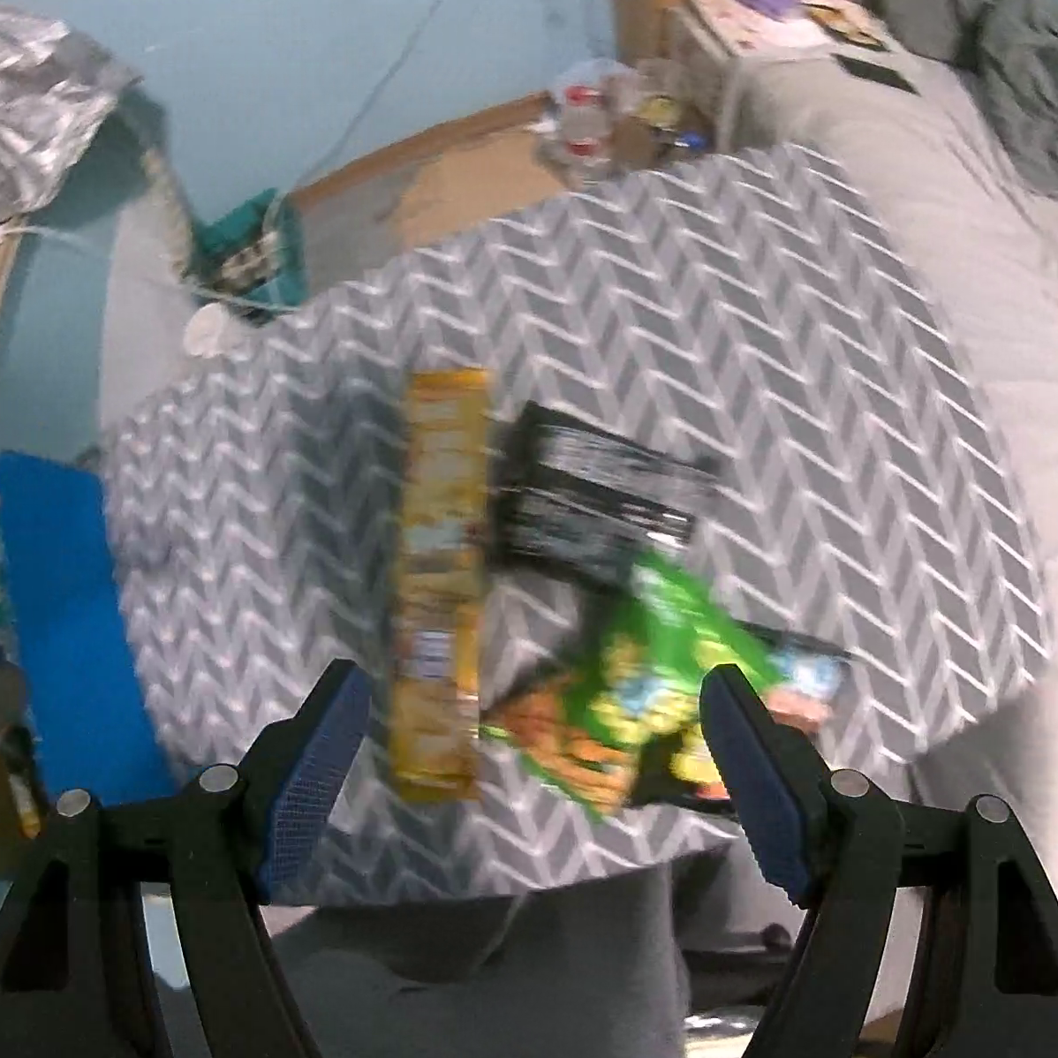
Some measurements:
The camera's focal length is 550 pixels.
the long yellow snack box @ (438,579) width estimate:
1.9 inches
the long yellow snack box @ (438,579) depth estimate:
10.0 inches
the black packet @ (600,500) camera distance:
9.8 inches
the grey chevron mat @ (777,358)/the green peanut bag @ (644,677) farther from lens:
The grey chevron mat
